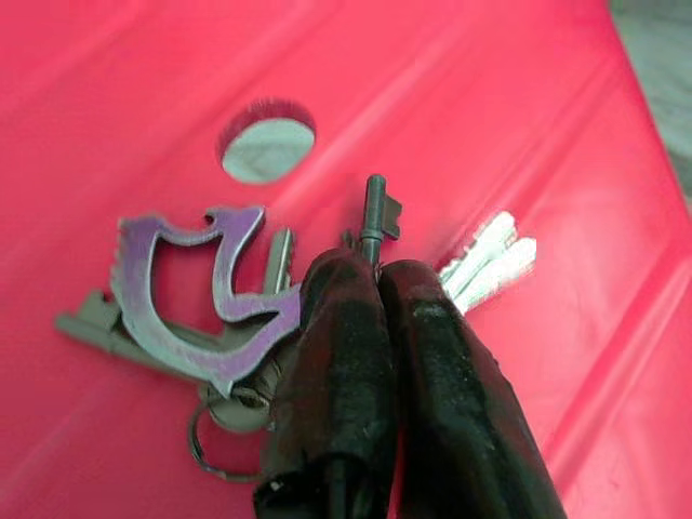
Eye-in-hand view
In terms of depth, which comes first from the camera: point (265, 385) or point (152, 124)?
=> Point (265, 385).
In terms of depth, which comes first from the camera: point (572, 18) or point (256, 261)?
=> Point (256, 261).
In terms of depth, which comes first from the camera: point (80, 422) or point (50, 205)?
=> Point (80, 422).
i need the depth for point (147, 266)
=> 10.6 cm.
